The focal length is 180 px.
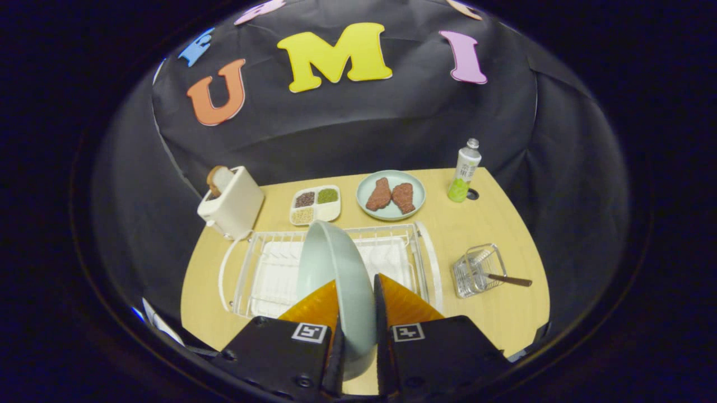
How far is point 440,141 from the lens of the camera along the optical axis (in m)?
0.64

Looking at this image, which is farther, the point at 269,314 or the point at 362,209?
the point at 362,209

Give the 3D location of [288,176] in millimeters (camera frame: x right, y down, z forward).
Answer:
(-336, -150, 746)

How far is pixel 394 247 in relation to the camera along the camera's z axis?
0.42 m

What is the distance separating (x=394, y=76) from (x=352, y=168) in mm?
460

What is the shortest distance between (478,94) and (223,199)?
96.3 cm

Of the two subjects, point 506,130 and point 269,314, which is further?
point 506,130

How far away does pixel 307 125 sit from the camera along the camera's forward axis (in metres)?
0.57

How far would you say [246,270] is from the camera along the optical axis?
0.35 m

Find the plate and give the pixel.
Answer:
[331, 263]

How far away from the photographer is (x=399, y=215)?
0.50 metres

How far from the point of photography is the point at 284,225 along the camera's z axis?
52.0 centimetres

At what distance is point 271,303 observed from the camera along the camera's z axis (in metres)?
0.32

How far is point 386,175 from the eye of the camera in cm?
62.7

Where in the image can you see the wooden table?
[504,314]

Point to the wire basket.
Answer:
(476, 271)

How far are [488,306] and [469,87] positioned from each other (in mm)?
791

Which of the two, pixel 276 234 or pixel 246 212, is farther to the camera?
pixel 246 212

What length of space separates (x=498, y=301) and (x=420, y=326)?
15.22 inches

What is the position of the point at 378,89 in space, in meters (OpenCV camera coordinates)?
(0.049, -0.440, 0.474)
